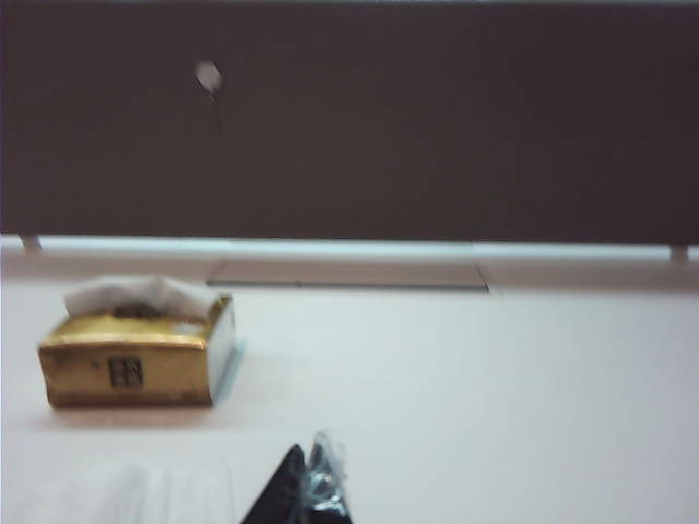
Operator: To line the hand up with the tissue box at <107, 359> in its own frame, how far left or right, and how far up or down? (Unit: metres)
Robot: 0.198 m left, 0.199 m down
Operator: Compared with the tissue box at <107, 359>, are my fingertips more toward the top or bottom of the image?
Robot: Bottom
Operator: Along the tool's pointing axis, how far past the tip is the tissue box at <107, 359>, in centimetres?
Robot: Roughly 23.7 cm
